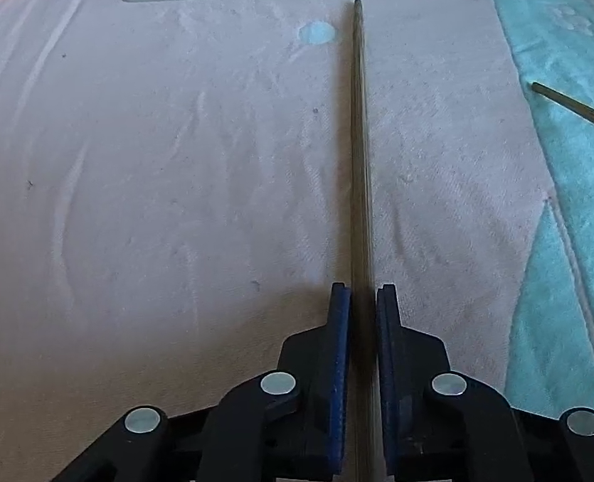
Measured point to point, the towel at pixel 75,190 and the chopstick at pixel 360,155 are 11.2 cm apart.
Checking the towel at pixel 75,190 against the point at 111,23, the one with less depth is the towel at pixel 75,190.
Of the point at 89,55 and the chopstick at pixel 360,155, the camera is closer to the chopstick at pixel 360,155.
